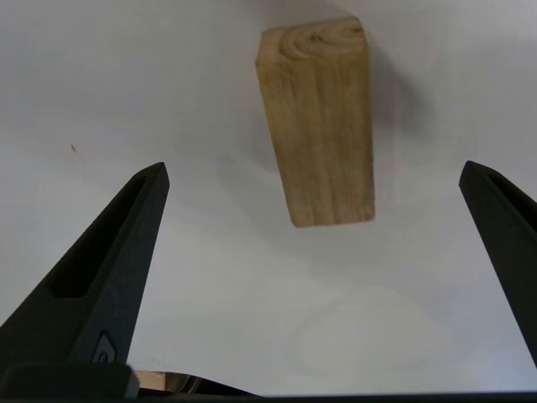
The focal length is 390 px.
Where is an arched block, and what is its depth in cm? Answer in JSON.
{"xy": [316, 126], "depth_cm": 10.9}
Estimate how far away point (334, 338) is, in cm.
24.2
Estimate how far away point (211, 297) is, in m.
0.213
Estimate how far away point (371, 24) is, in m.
0.120
